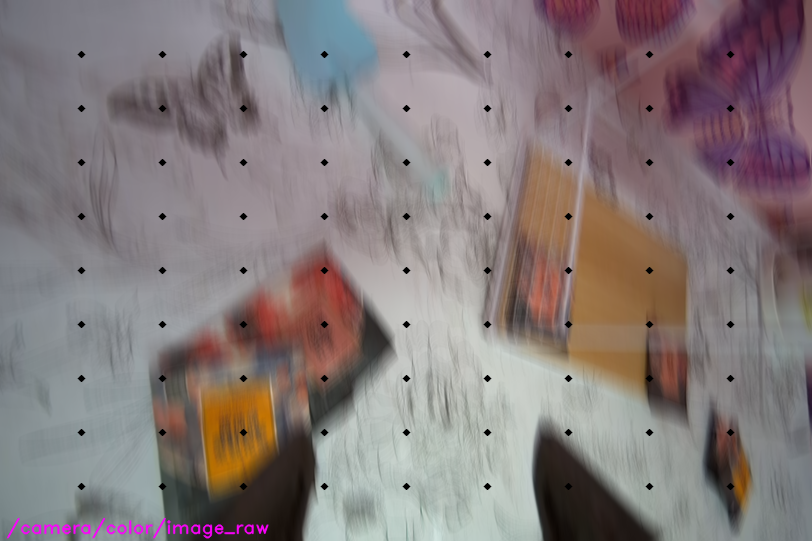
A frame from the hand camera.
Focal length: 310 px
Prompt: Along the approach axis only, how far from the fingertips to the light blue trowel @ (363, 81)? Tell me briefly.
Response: About 0.220 meters.

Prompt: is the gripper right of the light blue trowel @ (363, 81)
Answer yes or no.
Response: Yes.

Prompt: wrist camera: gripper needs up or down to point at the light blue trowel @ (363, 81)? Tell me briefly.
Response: Up, as the camera sees it.

